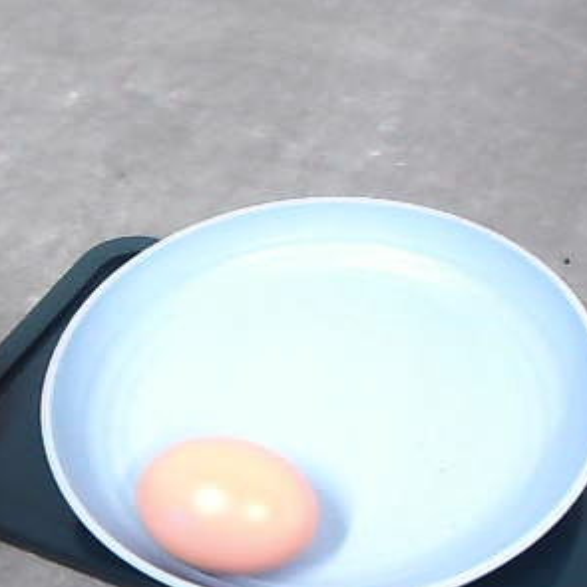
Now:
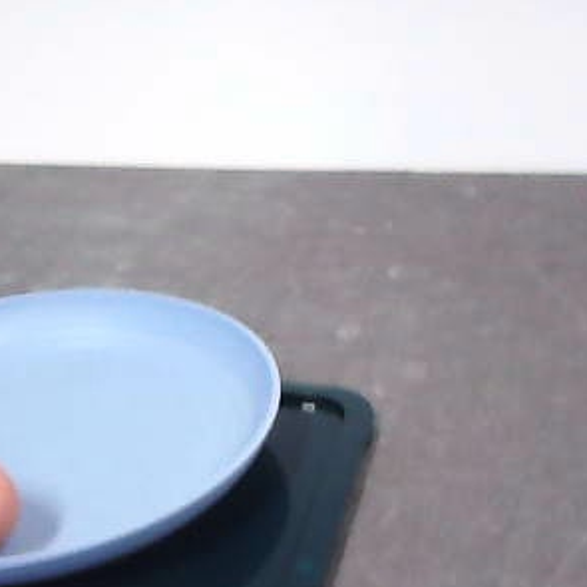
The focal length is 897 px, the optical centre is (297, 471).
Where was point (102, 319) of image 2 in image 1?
[384, 236]
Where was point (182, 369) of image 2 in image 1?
[476, 317]
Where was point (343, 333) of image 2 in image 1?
out of view
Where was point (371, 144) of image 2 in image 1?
out of view
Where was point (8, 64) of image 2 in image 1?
out of view
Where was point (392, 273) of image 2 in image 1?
out of view
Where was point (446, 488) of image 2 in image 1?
out of view
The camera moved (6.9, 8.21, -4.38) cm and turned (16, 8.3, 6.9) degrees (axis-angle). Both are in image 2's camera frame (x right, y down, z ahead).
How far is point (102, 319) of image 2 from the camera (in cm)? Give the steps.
Same point in image 1: (384, 236)
Lens distortion: small
Corrected for the turn = (384, 236) rotated by (-16, -8.3, -6.9) degrees = (240, 491)
Parallax in y = 491 - 319 = 172 px
Pixels from centre = 491 - 471 = 20 px
Depth = (focal length * move down - pixels from centre * move ahead) / parallax = (897 * 8.21 - 20 * (-4.38)) / 172 = (7364.37 - (-87.6)) / 172 = 7451.97 / 172 = 43.3 cm
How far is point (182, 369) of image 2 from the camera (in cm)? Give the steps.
Same point in image 1: (476, 317)
Lens distortion: small
Corrected for the turn = (476, 317) rotated by (-16, -8.3, -6.9) degrees = (338, 558)
Parallax in y = 558 - 369 = 189 px
Pixels from centre = 558 - 471 = 87 px
Depth = (focal length * move down - pixels from centre * move ahead) / parallax = (897 * 8.21 - 87 * (-4.38)) / 189 = (7364.37 - (-381.06)) / 189 = 7745.43 / 189 = 41.0 cm
